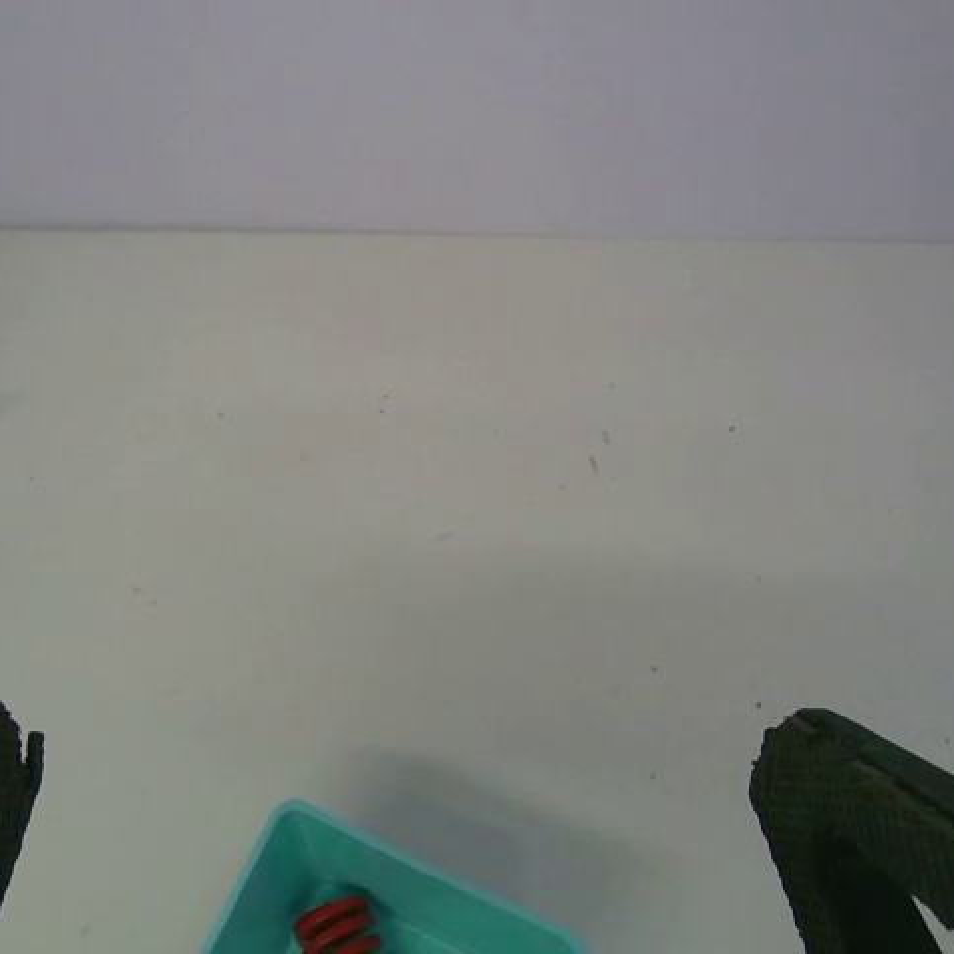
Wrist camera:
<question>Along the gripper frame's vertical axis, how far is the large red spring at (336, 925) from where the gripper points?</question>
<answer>Down 19.0 cm.</answer>
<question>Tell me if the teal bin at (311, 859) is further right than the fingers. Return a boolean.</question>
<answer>False</answer>
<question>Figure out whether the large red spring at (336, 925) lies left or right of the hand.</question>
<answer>Left.</answer>
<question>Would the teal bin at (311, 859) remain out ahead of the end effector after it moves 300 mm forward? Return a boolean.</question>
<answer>False</answer>
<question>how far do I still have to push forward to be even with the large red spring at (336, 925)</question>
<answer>10.4 cm.</answer>
